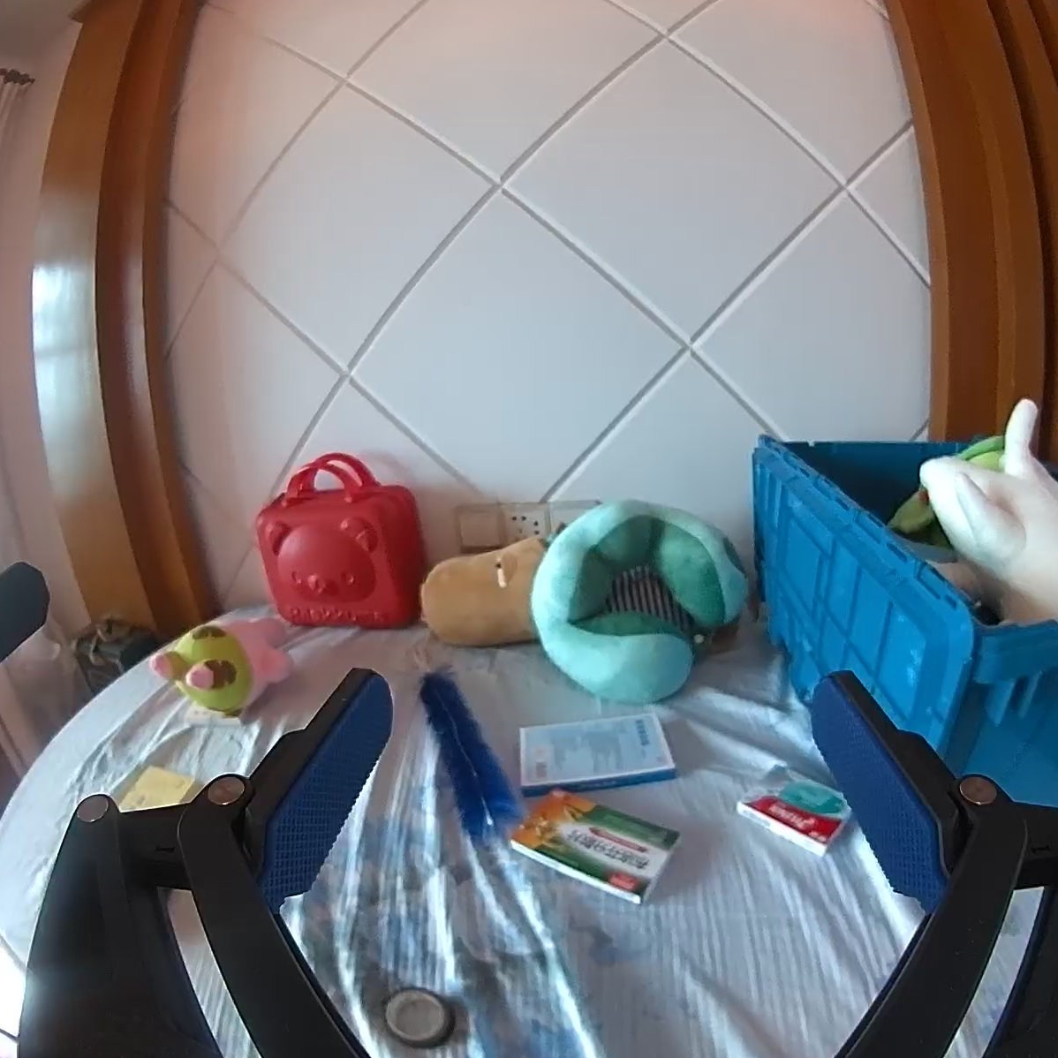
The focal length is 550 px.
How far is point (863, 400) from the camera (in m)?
0.89
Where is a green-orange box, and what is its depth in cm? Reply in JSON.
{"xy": [597, 843], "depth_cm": 45.1}
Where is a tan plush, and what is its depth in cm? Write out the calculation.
Pixel: (482, 592)
Edges: (481, 553), (490, 646)
Apparent size = √((490 - 481)² + (646 - 553)²) = 93 px
Real size ≈ 14.4 cm
Depth = focal length × real size / apparent size = 550 × 14.4 / 93 = 85.2 cm
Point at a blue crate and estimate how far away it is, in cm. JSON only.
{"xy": [950, 623], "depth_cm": 27.7}
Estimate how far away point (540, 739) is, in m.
0.60
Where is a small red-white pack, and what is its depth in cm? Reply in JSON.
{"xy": [796, 808], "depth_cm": 47.0}
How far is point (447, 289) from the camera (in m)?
0.84
